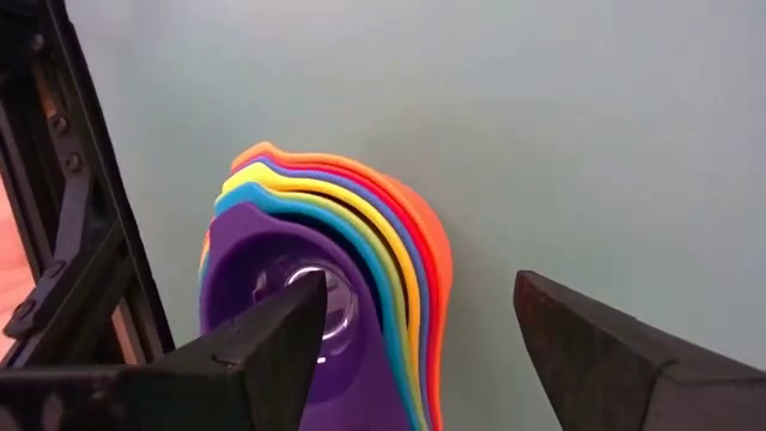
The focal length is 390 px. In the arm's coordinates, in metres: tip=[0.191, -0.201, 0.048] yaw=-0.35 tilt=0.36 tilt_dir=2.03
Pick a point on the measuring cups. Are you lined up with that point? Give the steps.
Measuring cups: at (350, 323)
Spot straight below the gripper: (422, 287)
Error right in the picture ≈ -0.022 m
Error up in the picture ≈ -0.013 m
Picture right, in the arm's axes = (cos(yaw), sin(yaw)) = (cos(-0.35), sin(-0.35)) = (0.939, -0.343)
Picture up, in the arm's axes = (-sin(yaw), cos(yaw)) = (0.343, 0.939)
Move = error right * picture right + error up * picture up = -0.022 * (0.939, -0.343) + (-0.013) * (0.343, 0.939) = (-0.025, -0.005) m
New position = tip + move = (0.191, -0.201) + (-0.025, -0.005) = (0.166, -0.206) m
Length of the move = sqrt((-0.025)^2 + (-0.005)^2) = 0.025 m
Lined up (within 0.02 m)? 0.025 >= 0.02, so no
